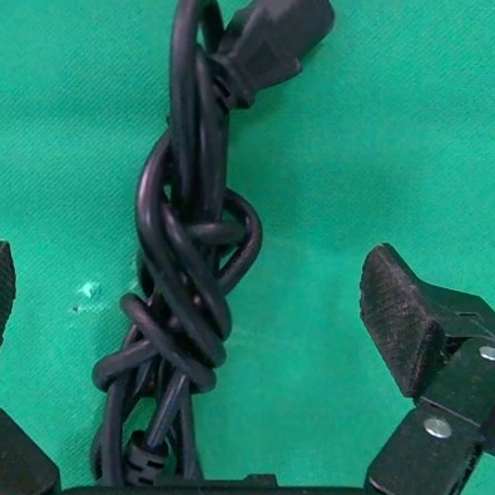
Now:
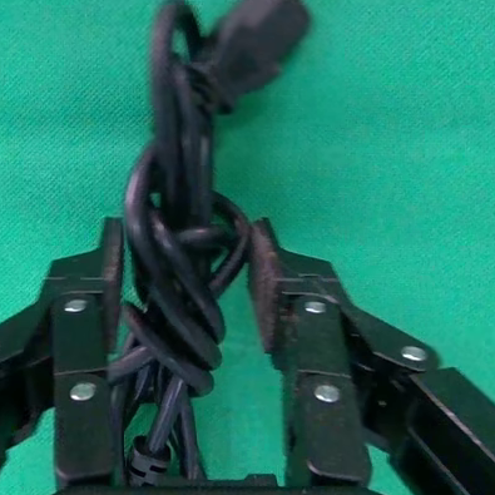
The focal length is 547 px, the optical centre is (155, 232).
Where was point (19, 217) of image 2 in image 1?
[13, 210]
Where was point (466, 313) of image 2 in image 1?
hidden
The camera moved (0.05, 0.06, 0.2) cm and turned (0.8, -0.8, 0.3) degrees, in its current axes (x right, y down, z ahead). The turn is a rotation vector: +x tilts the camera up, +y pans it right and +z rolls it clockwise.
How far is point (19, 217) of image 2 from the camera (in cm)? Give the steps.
Same point in image 1: (13, 210)
Lens distortion: small
With the camera's turn undone = (13, 210) rotated by (-0.8, 0.8, -0.3) degrees = (21, 218)
Disparity in x = 21 - 19 = 2 px, too small to triangulate
Depth by eye: about 20.0 cm
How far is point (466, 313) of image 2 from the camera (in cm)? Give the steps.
Same point in image 1: hidden, so can't triangulate
Depth by eye: about 19.5 cm
